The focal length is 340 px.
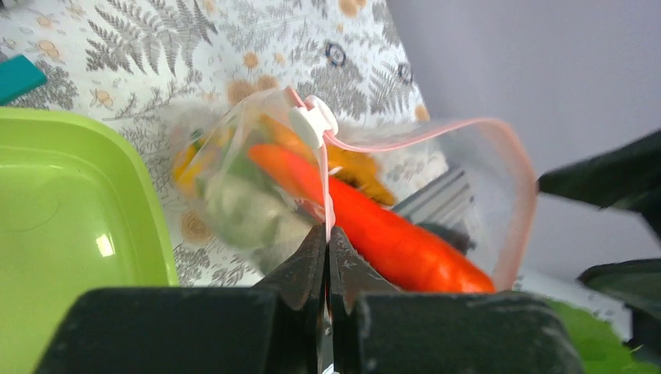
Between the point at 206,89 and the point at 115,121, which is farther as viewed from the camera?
the point at 206,89

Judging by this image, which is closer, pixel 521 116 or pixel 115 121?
pixel 115 121

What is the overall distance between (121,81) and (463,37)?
557mm

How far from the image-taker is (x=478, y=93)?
63.2cm

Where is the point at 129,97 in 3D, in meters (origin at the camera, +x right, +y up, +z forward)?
(-0.215, 0.098, 0.351)

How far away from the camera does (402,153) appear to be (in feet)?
1.976

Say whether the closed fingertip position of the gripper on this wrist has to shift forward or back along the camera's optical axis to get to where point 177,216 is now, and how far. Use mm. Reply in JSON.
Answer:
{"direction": "forward", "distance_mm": 214}

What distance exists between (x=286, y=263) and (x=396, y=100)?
22.21 inches

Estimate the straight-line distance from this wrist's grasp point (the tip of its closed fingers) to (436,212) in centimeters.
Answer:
52.7

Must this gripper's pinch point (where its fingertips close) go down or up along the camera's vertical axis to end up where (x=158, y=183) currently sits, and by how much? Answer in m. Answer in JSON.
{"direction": "up", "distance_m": 0.026}

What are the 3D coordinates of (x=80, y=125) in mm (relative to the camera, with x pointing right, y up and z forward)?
(-194, 50, 255)

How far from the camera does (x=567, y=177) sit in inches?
7.06

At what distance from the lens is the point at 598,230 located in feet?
1.893

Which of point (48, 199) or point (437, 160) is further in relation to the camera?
point (437, 160)

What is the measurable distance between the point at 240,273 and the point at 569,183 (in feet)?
1.102

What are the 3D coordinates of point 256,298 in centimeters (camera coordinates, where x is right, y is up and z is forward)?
(-0.8, -1.1, 3.4)

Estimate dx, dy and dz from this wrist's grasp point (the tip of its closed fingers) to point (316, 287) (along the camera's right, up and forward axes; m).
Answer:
(-0.002, -0.005, -0.068)

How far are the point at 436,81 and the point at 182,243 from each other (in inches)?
22.15

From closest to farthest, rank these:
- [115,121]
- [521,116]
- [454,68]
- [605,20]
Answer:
[115,121] → [605,20] → [521,116] → [454,68]

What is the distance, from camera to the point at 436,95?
67.8cm

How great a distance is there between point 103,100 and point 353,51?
1.251 ft

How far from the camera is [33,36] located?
31.1cm

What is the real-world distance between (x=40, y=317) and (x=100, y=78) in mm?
230

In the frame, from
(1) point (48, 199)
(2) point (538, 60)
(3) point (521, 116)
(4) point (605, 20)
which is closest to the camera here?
(1) point (48, 199)

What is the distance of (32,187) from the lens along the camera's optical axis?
29.2 cm

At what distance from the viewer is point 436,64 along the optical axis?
2.183 ft

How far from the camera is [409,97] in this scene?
63.9 centimetres
